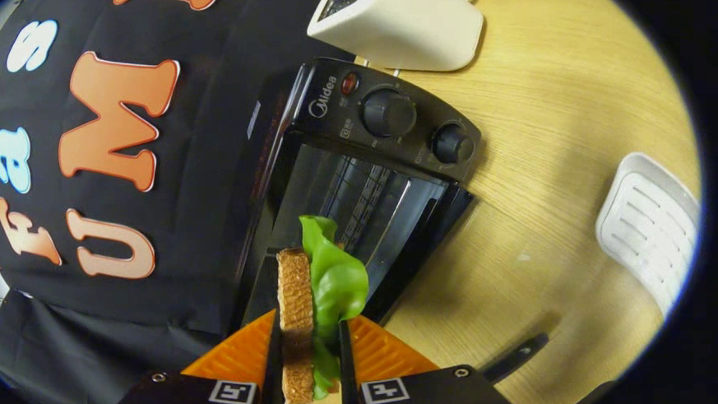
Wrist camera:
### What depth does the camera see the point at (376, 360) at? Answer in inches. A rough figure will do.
3 in

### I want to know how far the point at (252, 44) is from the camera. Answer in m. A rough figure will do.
0.45 m

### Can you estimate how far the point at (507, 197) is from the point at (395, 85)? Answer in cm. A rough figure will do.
15 cm

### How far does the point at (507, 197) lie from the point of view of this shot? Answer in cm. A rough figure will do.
23 cm

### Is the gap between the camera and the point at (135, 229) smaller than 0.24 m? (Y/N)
N

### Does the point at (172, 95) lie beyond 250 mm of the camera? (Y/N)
Y

